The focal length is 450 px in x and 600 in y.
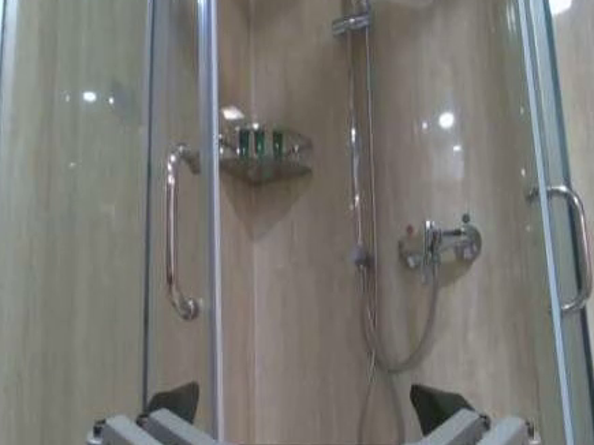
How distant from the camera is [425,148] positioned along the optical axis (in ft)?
3.91

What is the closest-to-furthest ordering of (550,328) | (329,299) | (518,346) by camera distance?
1. (550,328)
2. (518,346)
3. (329,299)

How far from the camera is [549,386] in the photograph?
25.10 inches

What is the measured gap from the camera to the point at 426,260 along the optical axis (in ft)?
3.67

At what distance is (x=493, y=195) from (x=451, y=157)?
0.13 metres

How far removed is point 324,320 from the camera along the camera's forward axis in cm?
124.1

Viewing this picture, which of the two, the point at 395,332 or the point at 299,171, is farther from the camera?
the point at 299,171

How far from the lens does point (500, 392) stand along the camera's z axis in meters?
1.00

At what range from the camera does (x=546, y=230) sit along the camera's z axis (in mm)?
648

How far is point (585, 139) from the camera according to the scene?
1016 mm

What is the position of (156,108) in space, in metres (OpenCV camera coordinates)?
(-0.169, -0.104, 0.544)

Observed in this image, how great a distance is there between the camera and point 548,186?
665mm

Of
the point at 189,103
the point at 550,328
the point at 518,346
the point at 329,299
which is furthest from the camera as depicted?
the point at 329,299

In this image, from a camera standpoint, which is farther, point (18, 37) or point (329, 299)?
point (329, 299)

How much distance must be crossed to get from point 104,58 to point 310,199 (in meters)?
0.79

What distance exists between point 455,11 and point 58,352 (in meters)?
1.13

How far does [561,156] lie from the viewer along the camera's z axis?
69.3 cm

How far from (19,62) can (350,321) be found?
862mm

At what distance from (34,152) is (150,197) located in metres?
0.26

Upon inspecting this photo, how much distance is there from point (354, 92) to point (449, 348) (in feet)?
1.94

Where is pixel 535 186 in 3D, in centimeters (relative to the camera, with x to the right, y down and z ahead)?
(36.1, -4.0, 68.1)

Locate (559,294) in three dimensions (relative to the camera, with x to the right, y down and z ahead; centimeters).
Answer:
(37.5, 7.7, 63.9)
